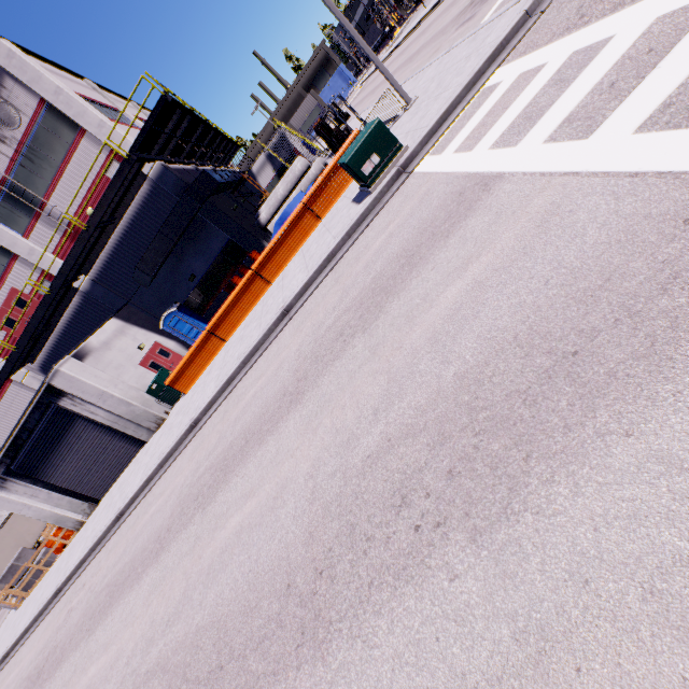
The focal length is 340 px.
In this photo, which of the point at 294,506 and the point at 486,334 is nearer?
the point at 486,334

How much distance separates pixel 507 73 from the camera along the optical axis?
740 centimetres

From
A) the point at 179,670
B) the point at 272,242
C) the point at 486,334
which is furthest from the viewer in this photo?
the point at 272,242

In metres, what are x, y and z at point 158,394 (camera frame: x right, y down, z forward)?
(-8.88, 2.39, 16.47)

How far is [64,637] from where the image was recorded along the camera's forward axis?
390 inches

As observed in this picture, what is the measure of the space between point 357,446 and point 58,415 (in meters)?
17.6

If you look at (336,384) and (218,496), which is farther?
(218,496)

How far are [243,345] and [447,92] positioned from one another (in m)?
9.65

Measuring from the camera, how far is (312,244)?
12.2 m

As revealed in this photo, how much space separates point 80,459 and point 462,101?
70.4ft

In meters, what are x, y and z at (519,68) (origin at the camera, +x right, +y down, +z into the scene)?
(3.58, -5.65, 7.05)

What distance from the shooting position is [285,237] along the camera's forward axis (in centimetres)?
1355

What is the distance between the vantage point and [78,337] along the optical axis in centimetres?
2189

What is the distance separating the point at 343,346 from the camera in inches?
244

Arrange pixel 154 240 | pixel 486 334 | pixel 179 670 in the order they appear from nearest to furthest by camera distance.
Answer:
pixel 486 334 < pixel 179 670 < pixel 154 240

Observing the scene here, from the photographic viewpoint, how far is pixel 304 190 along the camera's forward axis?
23219 millimetres

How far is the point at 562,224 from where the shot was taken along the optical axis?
12.0ft

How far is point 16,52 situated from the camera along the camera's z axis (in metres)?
15.7

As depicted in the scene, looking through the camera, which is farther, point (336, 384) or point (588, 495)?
point (336, 384)

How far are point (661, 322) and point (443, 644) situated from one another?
8.76 ft

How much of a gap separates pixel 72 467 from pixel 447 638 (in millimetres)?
20861

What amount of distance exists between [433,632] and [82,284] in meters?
24.8

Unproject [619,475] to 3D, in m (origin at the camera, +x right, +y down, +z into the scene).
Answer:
(1.68, 0.80, 2.10)
